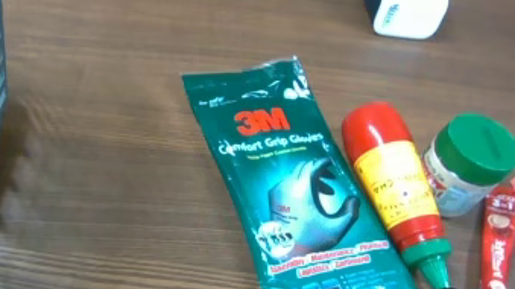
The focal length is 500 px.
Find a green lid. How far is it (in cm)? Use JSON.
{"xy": [477, 148], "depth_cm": 42.6}
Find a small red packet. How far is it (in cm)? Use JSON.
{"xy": [502, 212], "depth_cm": 47.6}
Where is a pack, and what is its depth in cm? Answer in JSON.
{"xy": [333, 274], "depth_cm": 39.8}
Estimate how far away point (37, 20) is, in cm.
57.9
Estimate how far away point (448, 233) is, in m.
0.467
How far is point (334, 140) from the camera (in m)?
0.523
